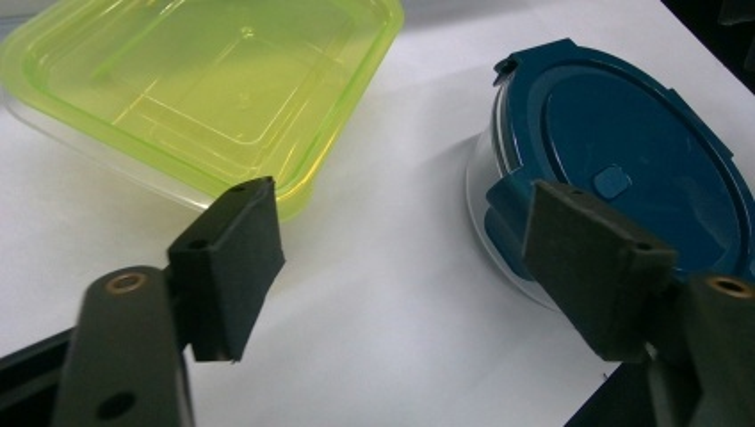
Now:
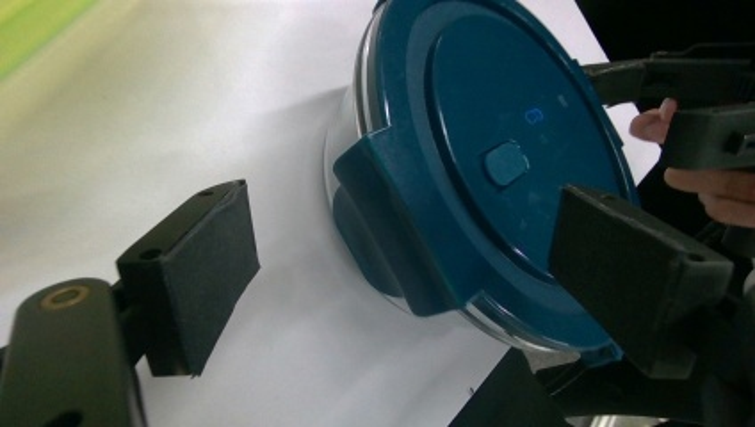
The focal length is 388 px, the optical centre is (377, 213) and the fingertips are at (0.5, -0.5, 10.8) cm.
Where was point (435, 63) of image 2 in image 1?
[548, 115]
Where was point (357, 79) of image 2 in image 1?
[494, 135]
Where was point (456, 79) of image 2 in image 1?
[567, 125]
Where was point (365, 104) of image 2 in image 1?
[503, 152]
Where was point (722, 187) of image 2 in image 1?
out of view
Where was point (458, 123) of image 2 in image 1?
[570, 156]
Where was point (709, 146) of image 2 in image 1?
out of view
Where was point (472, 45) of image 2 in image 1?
[577, 98]
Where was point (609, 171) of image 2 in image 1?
[719, 181]
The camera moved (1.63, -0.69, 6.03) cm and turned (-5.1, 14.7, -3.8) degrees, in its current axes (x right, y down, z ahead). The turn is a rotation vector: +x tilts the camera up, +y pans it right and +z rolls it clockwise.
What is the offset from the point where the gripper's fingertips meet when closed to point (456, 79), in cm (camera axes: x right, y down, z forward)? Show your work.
In image 1: (567, 125)
Lens distortion: small
Without the rotation = (567, 125) rotated by (5.1, -14.7, 3.8) degrees = (464, 106)
Parallax in y = 106 - 79 = 27 px
Pixels from centre = 106 - 213 = -107 px
Depth = (focal length × move down - pixels from centre × move ahead) / parallax = (388 × (-0.69) - (-107) × 6.03) / 27 = (-267.72 - (-645.21)) / 27 = 377.49 / 27 = 14.0 cm
Right of the camera = (x - centre x) × depth / focal length = (456 - 377) × 14.0 / 388 = 2.9 cm
Down from the camera = (y - centre y) × depth / focal length = (79 - 213) × 14.0 / 388 = -4.8 cm
From the fingertips = (right, down, depth) - fingertips = (2.9, -4.8, 14.0) - (0.5, -0.5, 10.8) = (2.4, -4.3, 3.2) cm
Between the fingers? no
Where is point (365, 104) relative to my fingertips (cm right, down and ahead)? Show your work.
In image 1: (503, 152)
Lens distortion: small
Without the rotation = (503, 152) rotated by (5.1, -14.7, 3.8) degrees = (405, 125)
Parallax in x = 405 - 365 = 40 px
Pixels from centre = 405 - 377 = 28 px
Depth = (focal length × move right - pixels from centre × move ahead) / parallax = (388 × 1.63 - 28 × 6.03) / 40 = (632.44 - 168.84) / 40 = 463.6 / 40 = 11.6 cm
Right of the camera = (x - centre x) × depth / focal length = (365 - 377) × 11.6 / 388 = -0.4 cm
Down from the camera = (y - centre y) × depth / focal length = (104 - 213) × 11.6 / 388 = -3.3 cm
From the fingertips = (right, down, depth) - fingertips = (-0.4, -3.3, 11.6) - (0.5, -0.5, 10.8) = (-0.9, -2.8, 0.8) cm
Between the fingers? no
